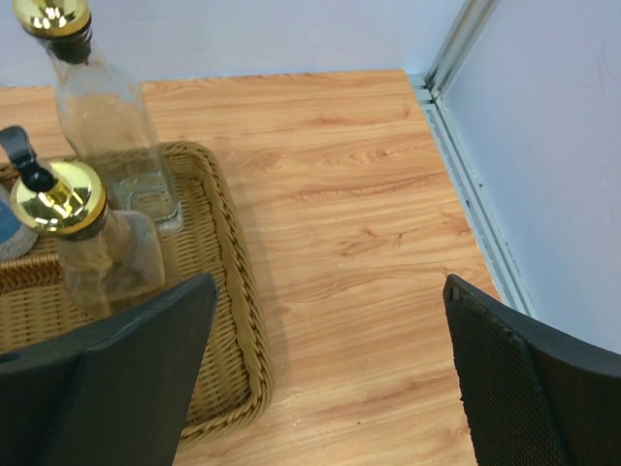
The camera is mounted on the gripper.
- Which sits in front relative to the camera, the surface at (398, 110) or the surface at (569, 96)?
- The surface at (569, 96).
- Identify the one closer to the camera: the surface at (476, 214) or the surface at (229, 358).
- The surface at (229, 358).
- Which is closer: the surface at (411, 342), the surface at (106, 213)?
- The surface at (106, 213).
